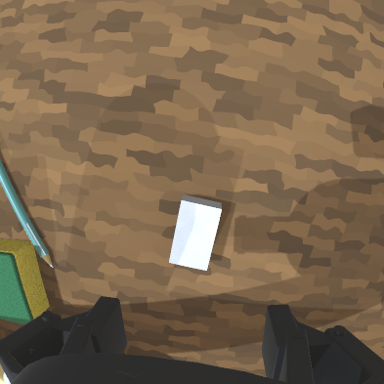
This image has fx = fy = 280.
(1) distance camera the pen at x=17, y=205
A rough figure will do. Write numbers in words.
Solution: twenty-two centimetres
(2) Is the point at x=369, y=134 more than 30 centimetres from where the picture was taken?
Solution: no
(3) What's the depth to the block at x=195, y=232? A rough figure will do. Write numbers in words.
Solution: twenty centimetres
